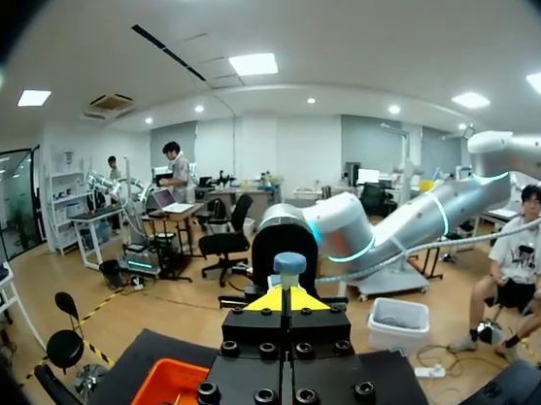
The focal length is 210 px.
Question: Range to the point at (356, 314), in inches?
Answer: Roughly 56.9 inches

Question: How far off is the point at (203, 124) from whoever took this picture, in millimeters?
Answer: Roughly 5031 millimeters

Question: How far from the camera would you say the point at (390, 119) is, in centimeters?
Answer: Roughly 441.4 centimeters

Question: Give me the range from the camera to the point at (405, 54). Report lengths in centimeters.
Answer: Roughly 158.9 centimeters

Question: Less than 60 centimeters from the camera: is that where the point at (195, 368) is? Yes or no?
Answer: Yes

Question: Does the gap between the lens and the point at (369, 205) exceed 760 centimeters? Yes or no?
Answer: No

